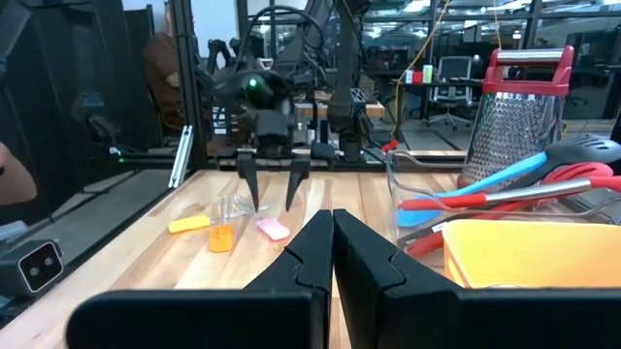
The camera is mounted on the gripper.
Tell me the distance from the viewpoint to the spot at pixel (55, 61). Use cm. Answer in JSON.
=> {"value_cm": 238.3}
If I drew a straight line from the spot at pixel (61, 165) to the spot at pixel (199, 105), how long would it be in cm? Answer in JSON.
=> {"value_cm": 245.2}
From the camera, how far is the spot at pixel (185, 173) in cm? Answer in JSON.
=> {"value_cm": 72.3}
